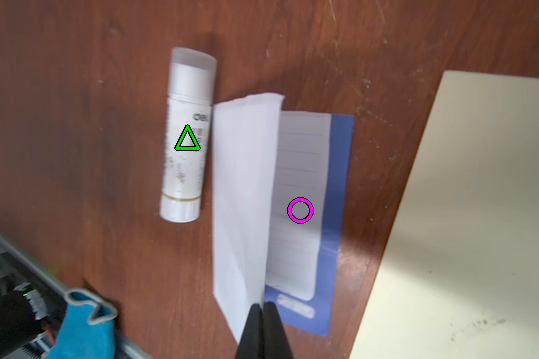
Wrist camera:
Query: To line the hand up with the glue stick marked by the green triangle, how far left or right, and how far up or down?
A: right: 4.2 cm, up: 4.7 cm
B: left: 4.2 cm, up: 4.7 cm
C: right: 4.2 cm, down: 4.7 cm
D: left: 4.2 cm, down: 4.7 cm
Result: B: left: 4.2 cm, up: 4.7 cm
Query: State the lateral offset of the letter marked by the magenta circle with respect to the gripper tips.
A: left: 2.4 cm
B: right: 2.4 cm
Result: B: right: 2.4 cm
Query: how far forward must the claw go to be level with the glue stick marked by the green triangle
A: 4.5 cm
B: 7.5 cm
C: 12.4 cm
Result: B: 7.5 cm
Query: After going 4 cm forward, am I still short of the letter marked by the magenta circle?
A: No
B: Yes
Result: B: Yes
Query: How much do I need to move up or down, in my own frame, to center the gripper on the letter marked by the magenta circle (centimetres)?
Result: up: 1.1 cm
